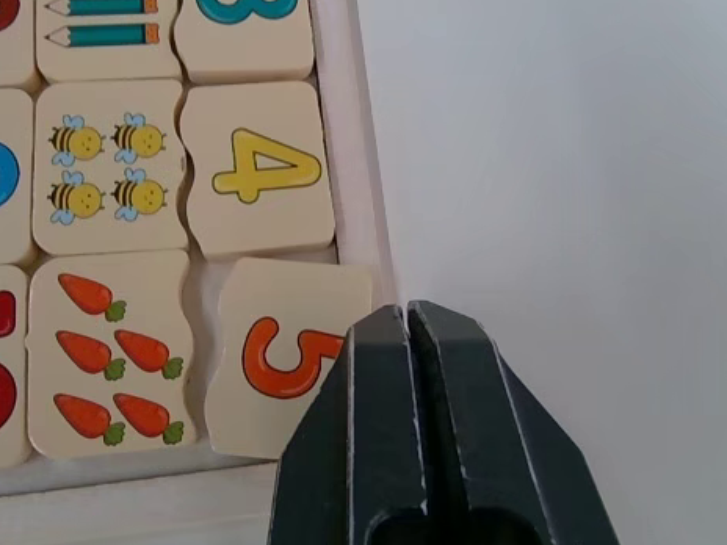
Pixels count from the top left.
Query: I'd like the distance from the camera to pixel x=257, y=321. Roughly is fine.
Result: 11 cm
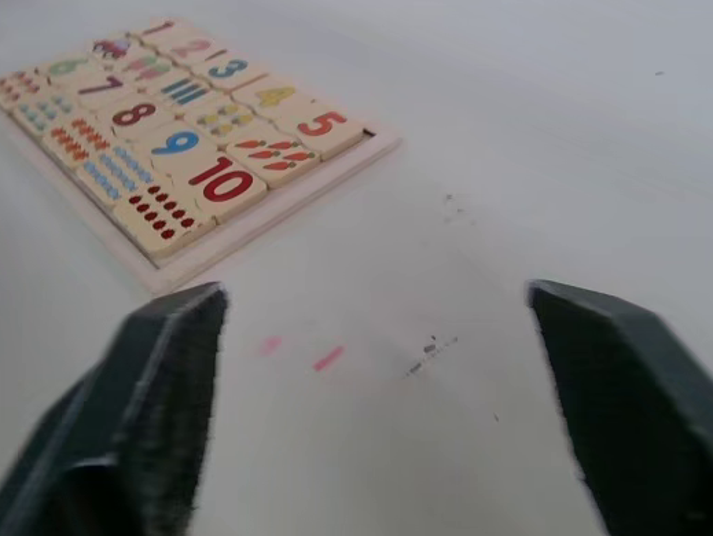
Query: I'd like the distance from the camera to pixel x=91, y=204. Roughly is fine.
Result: 21 cm
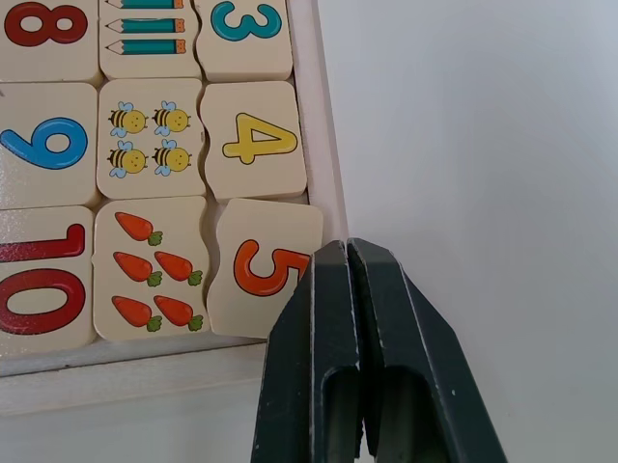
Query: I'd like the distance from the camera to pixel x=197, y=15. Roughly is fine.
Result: 11 cm
